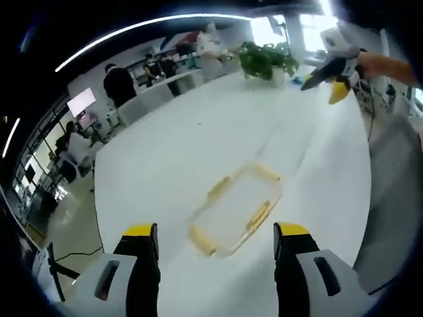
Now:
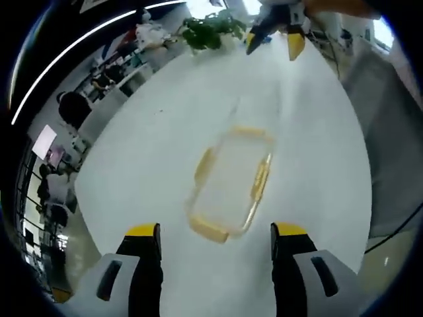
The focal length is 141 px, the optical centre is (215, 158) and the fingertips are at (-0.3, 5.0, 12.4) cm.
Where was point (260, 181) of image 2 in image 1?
[258, 219]
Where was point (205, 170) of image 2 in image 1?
[218, 192]
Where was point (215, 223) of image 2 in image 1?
[208, 238]
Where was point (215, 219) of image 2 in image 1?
[211, 235]
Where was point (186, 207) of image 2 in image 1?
[191, 216]
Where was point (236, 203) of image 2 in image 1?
[233, 228]
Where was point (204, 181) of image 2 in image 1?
[214, 201]
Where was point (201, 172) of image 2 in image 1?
[214, 193]
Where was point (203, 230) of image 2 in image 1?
[197, 240]
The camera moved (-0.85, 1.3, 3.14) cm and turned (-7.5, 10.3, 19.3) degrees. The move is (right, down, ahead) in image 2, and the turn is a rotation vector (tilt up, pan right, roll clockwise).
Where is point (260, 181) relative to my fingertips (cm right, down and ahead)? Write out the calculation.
Same point in image 1: (258, 219)
Lens distortion: too large to triangulate
Depth ~ 20.4 cm
Right of the camera ~ 6.9 cm
Down from the camera ~ 3.6 cm
From the fingertips = (right, down, depth) - fingertips = (6.9, 3.6, 20.4) - (-0.3, 5.0, 12.4) = (7.2, -1.4, 8.0) cm
Between the fingers? no
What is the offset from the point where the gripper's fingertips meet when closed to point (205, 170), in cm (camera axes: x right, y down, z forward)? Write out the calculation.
Same point in image 1: (218, 192)
Lens distortion: small
With the camera's turn undone = (218, 192) rotated by (7.5, -10.3, -19.3) degrees = (201, 175)
Shift in y = 175 - 170 = 5 px, too small to triangulate
Depth ~ 25.2 cm
Right of the camera = (x - centre x) * depth / focal length = (205 - 215) * 25.2 / 141 = -1.8 cm
Down from the camera = (y - centre y) * depth / focal length = (170 - 158) * 25.2 / 141 = 2.1 cm
From the fingertips = (right, down, depth) - fingertips = (-1.8, 2.1, 25.2) - (-0.3, 5.0, 12.4) = (-1.5, -2.9, 12.8) cm
Between the fingers? no
